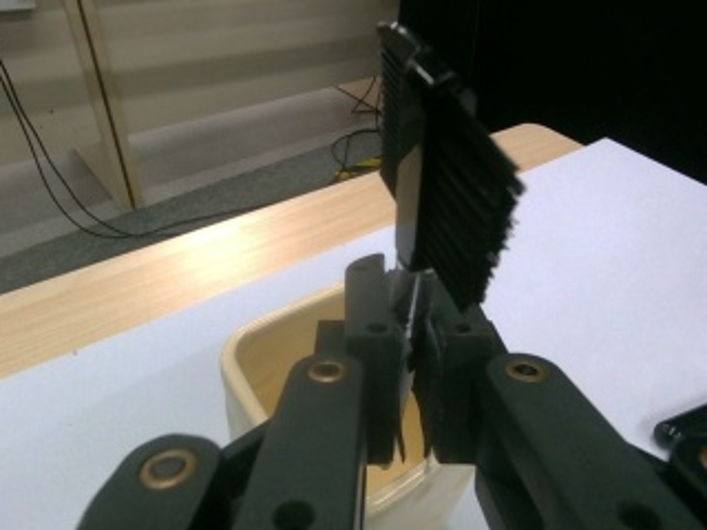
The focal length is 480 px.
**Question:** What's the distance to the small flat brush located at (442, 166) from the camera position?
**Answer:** Around 7.1 cm.

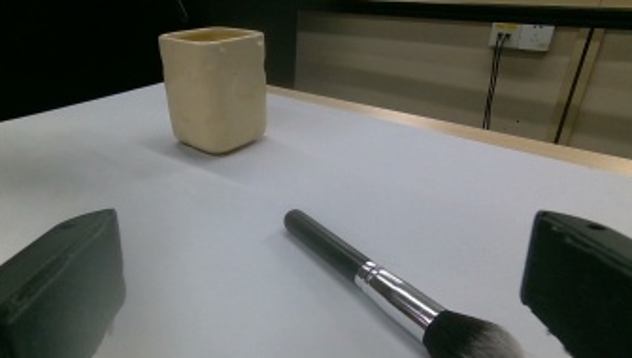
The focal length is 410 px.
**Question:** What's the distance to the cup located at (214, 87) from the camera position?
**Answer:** Around 36.9 cm.

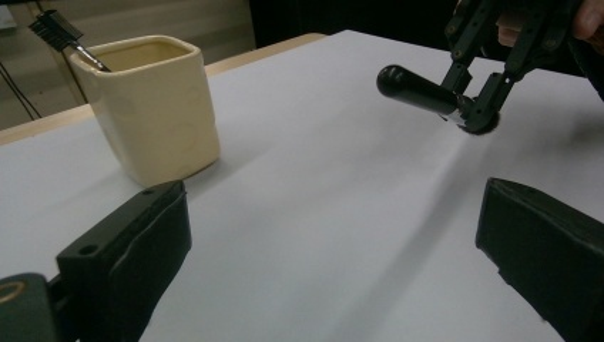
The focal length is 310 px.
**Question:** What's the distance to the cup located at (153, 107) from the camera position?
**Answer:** Around 23.0 cm.

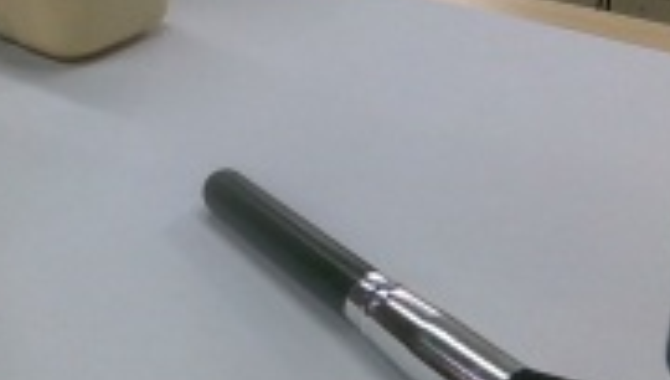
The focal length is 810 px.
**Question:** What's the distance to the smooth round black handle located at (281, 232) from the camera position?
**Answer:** Around 25.6 cm.

